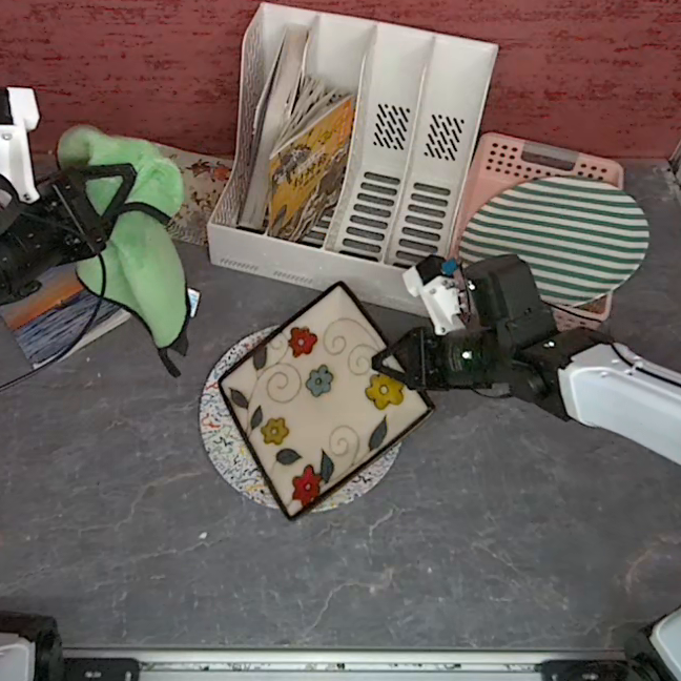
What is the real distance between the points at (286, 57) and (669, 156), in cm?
69.5
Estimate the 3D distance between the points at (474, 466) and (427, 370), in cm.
20.0
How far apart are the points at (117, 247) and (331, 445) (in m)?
0.380
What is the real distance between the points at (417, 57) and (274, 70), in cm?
19.5
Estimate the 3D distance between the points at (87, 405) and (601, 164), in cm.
80.3
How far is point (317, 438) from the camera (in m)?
0.894
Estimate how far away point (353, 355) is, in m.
0.912
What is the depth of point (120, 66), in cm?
112.7
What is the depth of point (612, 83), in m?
1.152
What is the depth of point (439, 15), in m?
1.068
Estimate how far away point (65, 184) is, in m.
0.557
